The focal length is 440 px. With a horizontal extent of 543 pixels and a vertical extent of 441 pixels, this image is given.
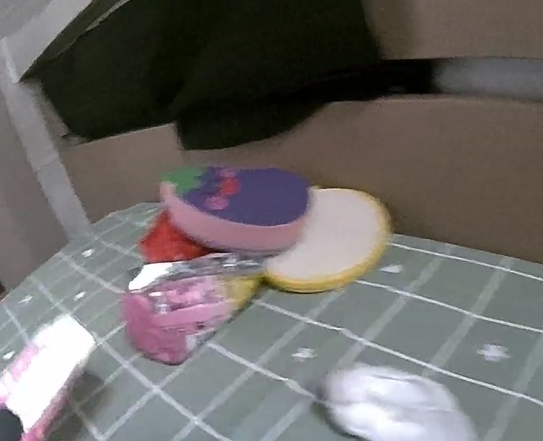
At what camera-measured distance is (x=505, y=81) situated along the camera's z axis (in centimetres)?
24.2

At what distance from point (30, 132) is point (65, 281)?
0.513 m

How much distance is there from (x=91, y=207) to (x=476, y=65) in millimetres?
808

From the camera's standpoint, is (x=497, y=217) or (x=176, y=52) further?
(x=176, y=52)

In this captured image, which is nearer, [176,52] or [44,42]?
[176,52]

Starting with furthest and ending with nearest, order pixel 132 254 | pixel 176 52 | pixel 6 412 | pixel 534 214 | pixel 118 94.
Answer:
pixel 118 94
pixel 132 254
pixel 176 52
pixel 534 214
pixel 6 412

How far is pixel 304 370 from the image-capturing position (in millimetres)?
243

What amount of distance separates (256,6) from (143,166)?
14.01 inches

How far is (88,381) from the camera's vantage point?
29.6 cm

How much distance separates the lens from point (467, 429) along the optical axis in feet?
0.500

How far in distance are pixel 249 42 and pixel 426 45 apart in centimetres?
13.8

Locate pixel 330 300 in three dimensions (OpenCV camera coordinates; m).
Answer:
(0.040, 0.054, 0.296)

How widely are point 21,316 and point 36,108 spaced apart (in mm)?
560

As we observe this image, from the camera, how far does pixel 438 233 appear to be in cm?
32.3

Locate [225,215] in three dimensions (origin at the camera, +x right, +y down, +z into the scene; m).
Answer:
(-0.032, -0.004, 0.305)

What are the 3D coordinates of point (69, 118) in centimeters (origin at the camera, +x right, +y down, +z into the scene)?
(-34.0, -18.7, 68.4)

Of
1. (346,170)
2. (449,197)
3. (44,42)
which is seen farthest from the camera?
(44,42)

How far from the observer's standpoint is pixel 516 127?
24.2cm

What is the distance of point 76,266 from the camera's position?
19.97 inches

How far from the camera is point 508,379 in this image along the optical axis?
0.625 ft

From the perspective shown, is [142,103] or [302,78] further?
[142,103]

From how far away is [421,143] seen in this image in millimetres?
299

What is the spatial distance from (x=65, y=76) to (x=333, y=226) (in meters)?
0.520
